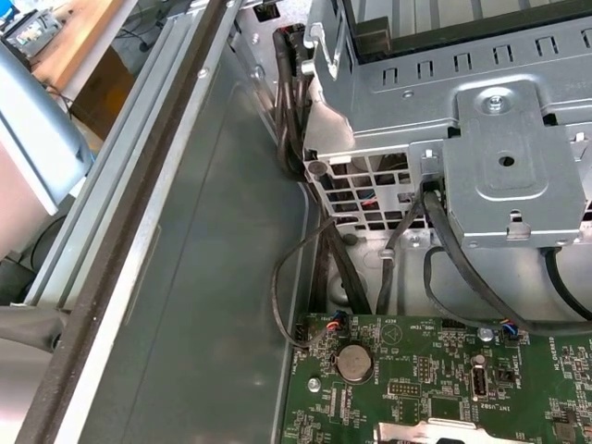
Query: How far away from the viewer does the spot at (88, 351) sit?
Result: In this image, the depth of the spot at (88, 351) is roughly 6.3cm.
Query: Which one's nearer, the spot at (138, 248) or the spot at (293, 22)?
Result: The spot at (138, 248) and the spot at (293, 22) differ in depth, and the closer of them is the spot at (138, 248).
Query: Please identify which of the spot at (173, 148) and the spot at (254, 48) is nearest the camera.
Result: Of the spot at (173, 148) and the spot at (254, 48), the shallower in depth is the spot at (173, 148).
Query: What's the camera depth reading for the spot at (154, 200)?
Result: The spot at (154, 200) lies at roughly 7.2cm from the camera.
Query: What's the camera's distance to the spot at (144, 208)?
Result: As far as I can tell, the spot at (144, 208) is 7.1cm from the camera.
